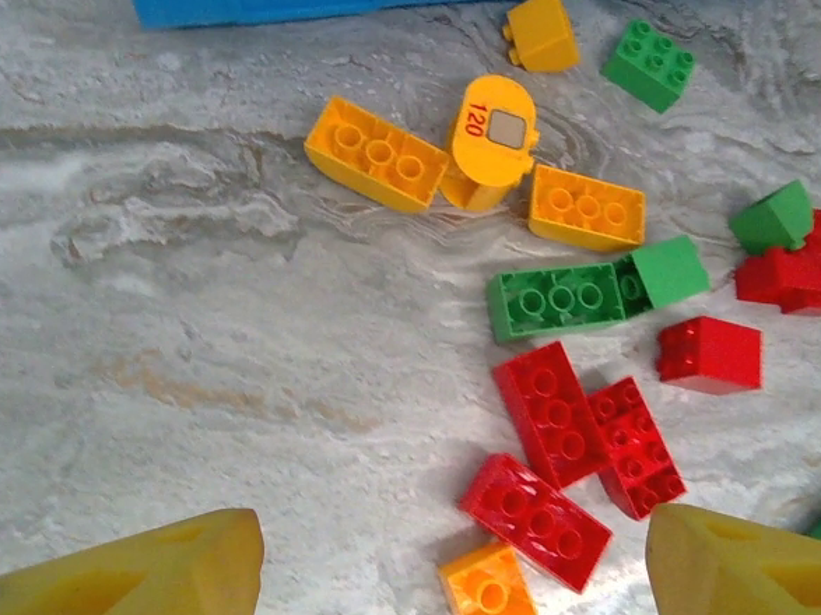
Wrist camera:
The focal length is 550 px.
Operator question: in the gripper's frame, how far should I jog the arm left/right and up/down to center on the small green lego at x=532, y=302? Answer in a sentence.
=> Go 0.040 m right and 0.033 m down.
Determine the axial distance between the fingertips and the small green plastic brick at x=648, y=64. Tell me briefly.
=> About 0.290 m along the axis.
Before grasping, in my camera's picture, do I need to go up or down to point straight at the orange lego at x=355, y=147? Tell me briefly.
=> Needs to go up.
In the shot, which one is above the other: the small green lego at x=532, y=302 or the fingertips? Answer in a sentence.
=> The small green lego at x=532, y=302 appears above the fingertips in the shot.
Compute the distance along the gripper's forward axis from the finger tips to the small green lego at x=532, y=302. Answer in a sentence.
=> That'd be 0.184 m.
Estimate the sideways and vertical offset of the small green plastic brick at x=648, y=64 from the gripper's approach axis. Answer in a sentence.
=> Go 0.115 m right and 0.075 m up.
